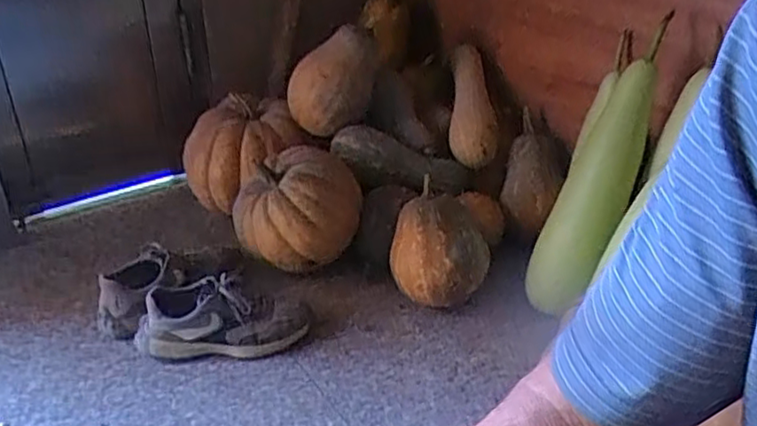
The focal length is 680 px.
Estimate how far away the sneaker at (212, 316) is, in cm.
103.4
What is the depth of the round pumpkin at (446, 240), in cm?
108.7
